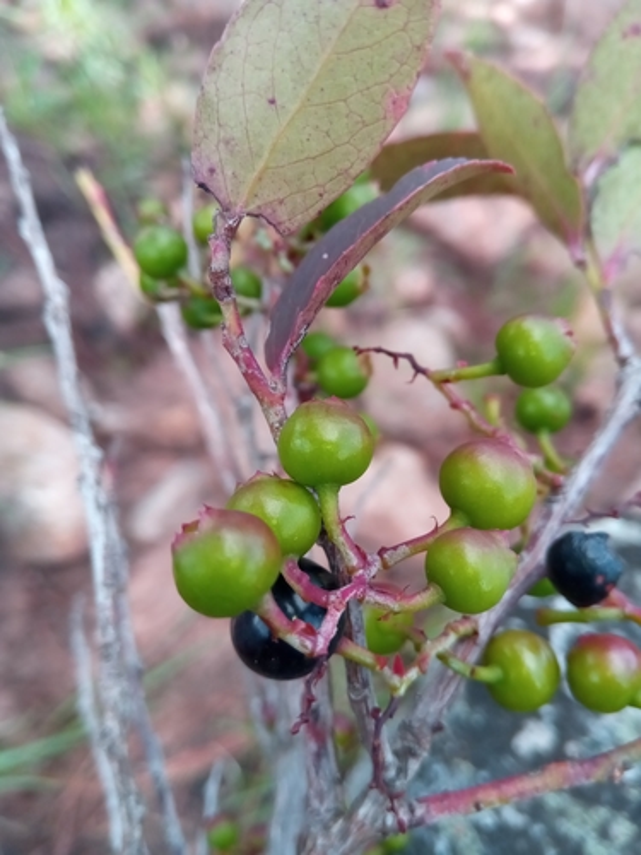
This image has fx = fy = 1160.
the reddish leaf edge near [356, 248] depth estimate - 0.079 meters.
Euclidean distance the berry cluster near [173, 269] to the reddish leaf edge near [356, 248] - 0.030 meters.
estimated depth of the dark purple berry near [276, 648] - 0.079 meters.
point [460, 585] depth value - 0.079 meters.
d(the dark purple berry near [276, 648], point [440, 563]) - 0.013 meters.
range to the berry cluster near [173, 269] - 0.105 meters.
